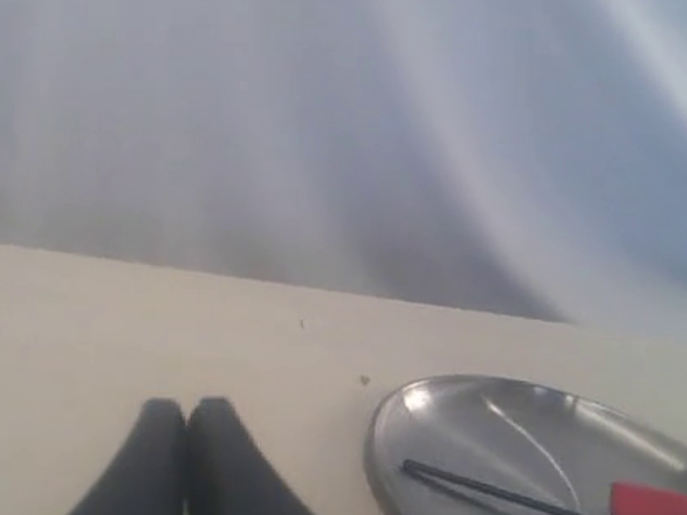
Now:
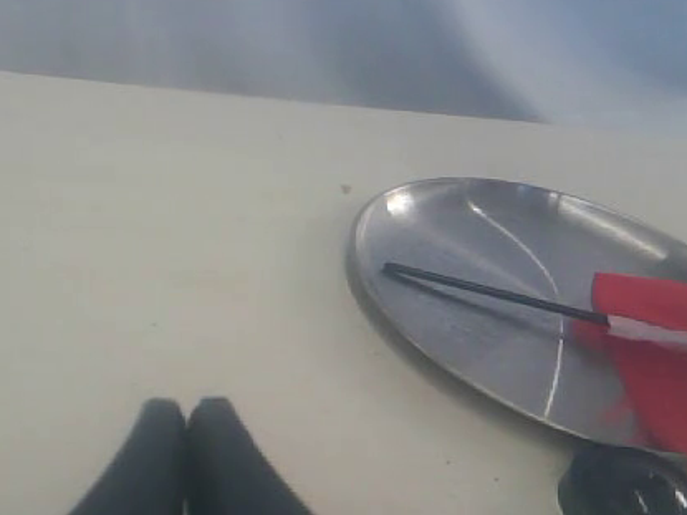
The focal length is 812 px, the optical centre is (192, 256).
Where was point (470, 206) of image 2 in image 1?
[488, 404]
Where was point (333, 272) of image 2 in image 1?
[351, 465]
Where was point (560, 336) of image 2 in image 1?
out of view
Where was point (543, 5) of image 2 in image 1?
[555, 206]
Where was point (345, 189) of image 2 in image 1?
[363, 380]
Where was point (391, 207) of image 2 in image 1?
[409, 402]
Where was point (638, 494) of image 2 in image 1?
out of view
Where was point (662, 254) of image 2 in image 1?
[681, 465]
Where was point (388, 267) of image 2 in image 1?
[407, 465]
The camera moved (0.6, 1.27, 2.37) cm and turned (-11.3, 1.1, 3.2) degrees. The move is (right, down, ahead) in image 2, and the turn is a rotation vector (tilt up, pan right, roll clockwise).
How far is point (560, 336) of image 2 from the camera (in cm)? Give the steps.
Same point in image 1: out of view, so can't triangulate
Depth ≈ 48.1 cm
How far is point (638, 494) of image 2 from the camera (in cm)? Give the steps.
Same point in image 1: out of view, so can't triangulate
Depth ≈ 35.9 cm
